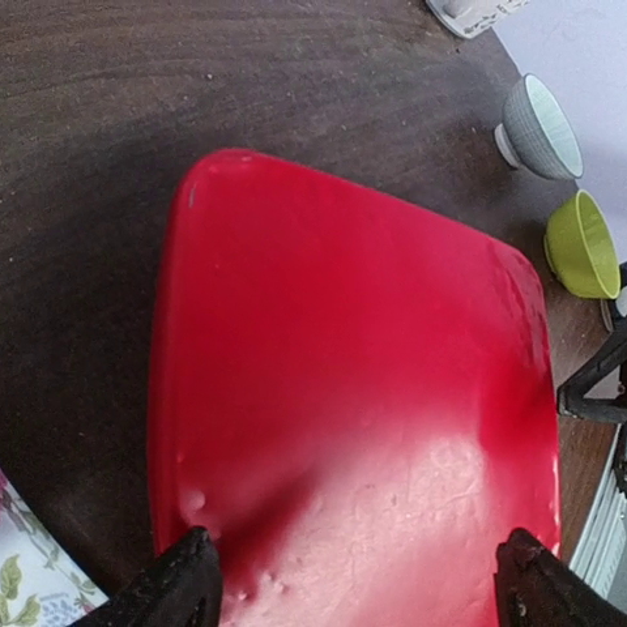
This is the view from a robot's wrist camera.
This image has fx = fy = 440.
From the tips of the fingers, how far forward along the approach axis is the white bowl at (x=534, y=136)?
Roughly 0.310m
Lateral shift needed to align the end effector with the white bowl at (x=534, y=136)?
0.154m to the right
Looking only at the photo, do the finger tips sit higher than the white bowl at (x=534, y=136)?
No
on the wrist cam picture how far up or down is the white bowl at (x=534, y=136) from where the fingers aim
0.098m up
